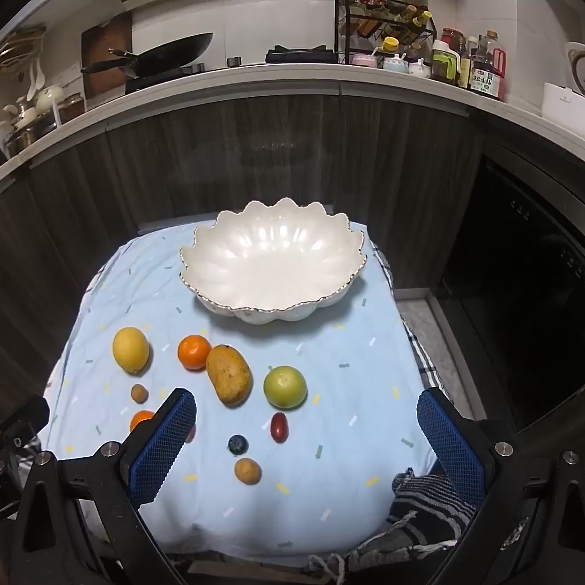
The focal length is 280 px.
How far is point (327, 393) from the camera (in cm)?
31.1
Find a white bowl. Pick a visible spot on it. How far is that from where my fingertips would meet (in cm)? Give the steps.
Where the fingertips would meet: pixel (308, 386), depth ≈ 12.9 cm
White bowl: pixel (283, 261), depth ≈ 47.2 cm
Forward = object depth - fingertip depth = 47.2 - 12.9 = 34.3 cm
Right of the fingertips ≈ -4.0 cm
Down from the fingertips ≈ -12.0 cm
Total distance = √(forward² + right² + down²) = √(34.3² + (-4.0)² + (-12.0)²) = 36.6 cm
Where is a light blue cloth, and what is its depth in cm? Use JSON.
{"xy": [353, 354], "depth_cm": 34.6}
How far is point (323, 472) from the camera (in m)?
0.248
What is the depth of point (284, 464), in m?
0.255
